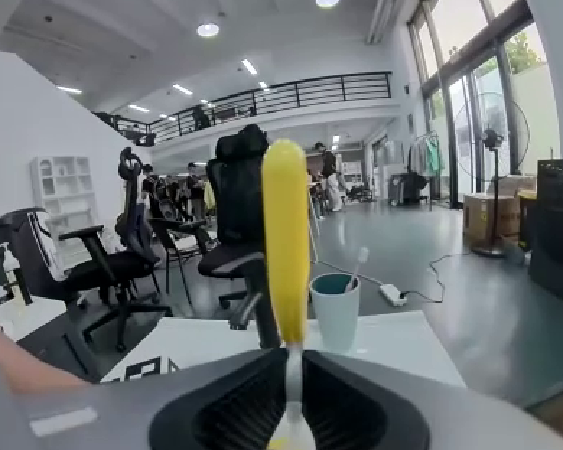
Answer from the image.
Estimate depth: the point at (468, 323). Roughly 83.5 centimetres from the viewpoint.
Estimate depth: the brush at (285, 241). Roughly 8.9 centimetres from the viewpoint.
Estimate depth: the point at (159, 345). Roughly 39.8 centimetres from the viewpoint.
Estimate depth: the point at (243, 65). Roughly 487.4 centimetres from the viewpoint.
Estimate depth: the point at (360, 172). Roughly 543.3 centimetres from the viewpoint.
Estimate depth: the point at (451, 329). Roughly 84.1 centimetres from the viewpoint.
